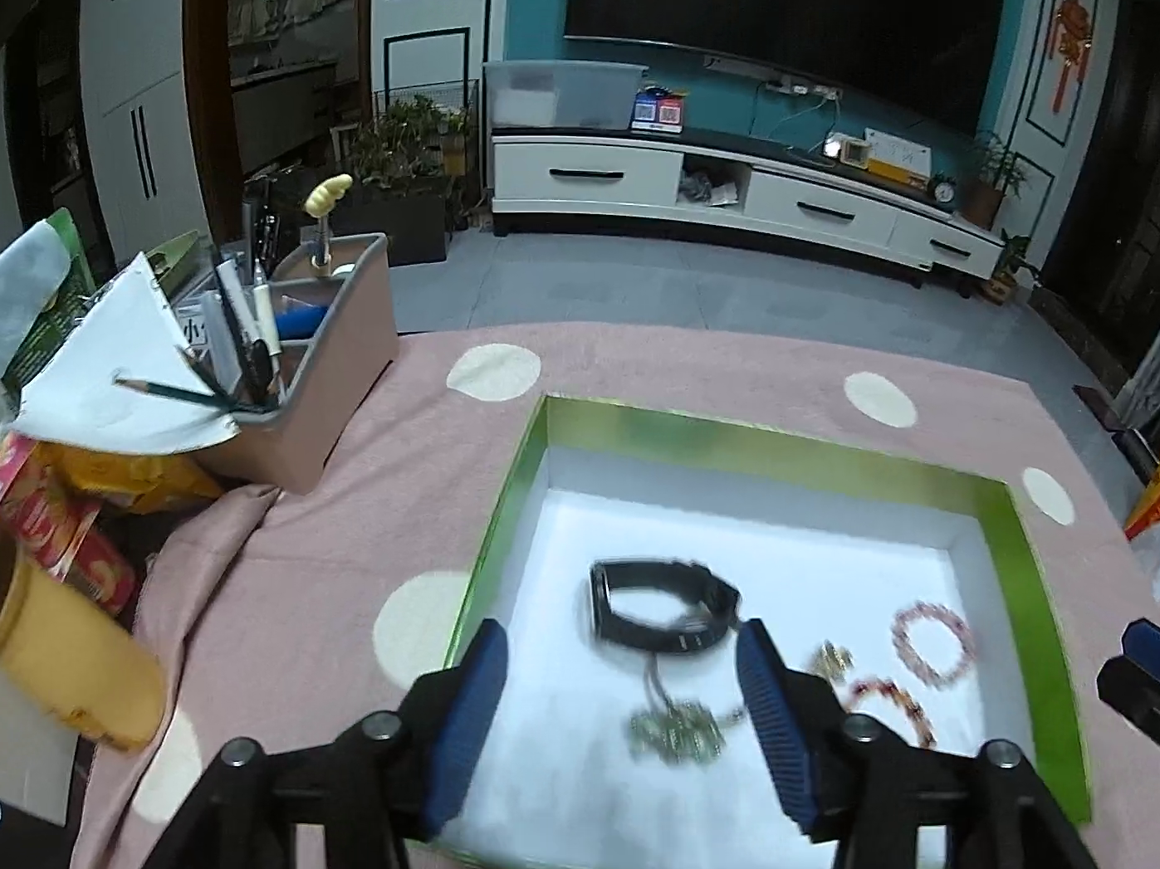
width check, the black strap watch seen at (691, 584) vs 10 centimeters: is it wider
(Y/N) N
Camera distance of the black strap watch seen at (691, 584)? Maybe 25 centimeters.
